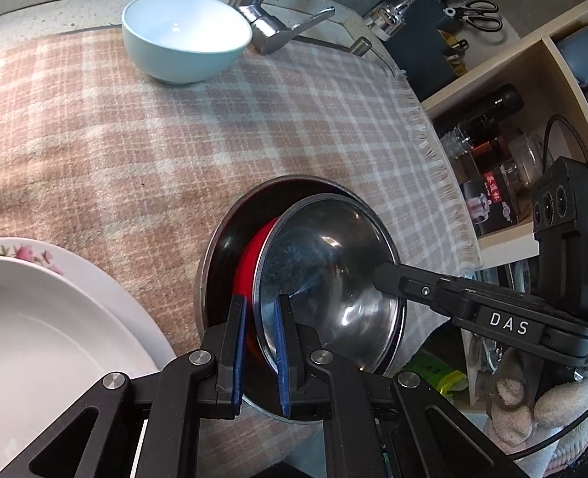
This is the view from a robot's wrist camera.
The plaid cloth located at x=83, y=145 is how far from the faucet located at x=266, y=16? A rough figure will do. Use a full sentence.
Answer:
The faucet located at x=266, y=16 and the plaid cloth located at x=83, y=145 sit about 235 millimetres from each other.
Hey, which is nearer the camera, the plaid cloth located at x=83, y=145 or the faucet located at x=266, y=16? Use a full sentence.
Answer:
Looking at the plaid cloth located at x=83, y=145 and the faucet located at x=266, y=16, what sits nearer the lens is the plaid cloth.
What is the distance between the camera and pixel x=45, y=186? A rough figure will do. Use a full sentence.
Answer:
Seen from the camera, pixel x=45, y=186 lies at a depth of 128 millimetres.
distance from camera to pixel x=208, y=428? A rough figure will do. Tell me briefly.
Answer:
The depth of pixel x=208, y=428 is 162 millimetres.
